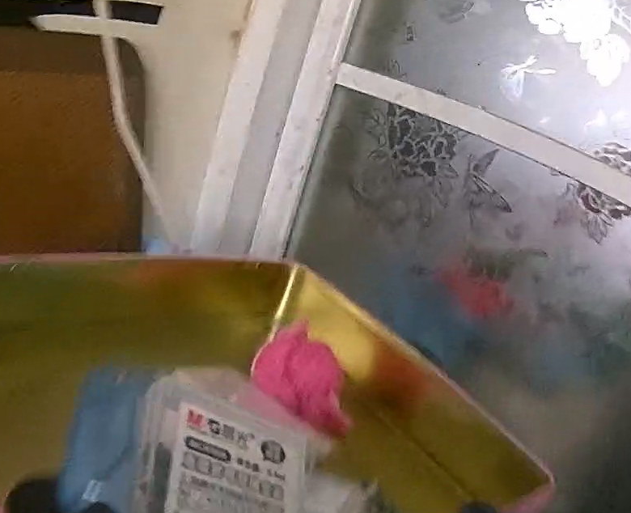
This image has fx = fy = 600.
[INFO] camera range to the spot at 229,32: 22.6 inches
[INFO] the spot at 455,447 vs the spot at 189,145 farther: the spot at 189,145
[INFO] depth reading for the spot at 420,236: 21.7 inches
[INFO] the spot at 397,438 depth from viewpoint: 17.1 inches
